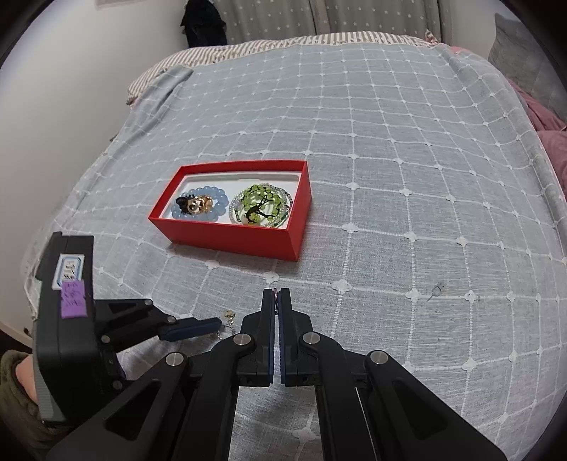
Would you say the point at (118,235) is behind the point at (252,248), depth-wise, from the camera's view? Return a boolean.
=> True
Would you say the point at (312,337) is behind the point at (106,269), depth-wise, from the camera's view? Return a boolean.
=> False
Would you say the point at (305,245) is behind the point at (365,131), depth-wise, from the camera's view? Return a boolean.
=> False
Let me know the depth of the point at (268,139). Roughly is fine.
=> The point at (268,139) sits about 37 cm away.
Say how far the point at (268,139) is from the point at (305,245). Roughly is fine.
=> Close to 24 cm.
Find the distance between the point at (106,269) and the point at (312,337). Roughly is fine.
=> Somewhere around 35 cm.
